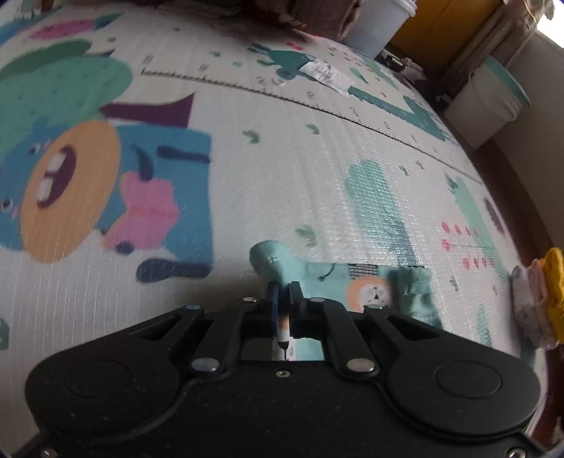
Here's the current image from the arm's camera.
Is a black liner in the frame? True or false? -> False
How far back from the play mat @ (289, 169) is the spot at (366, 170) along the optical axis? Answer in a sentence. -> From the viewpoint, the spot at (366, 170) is farther than the play mat @ (289, 169) by approximately 2.8 in.
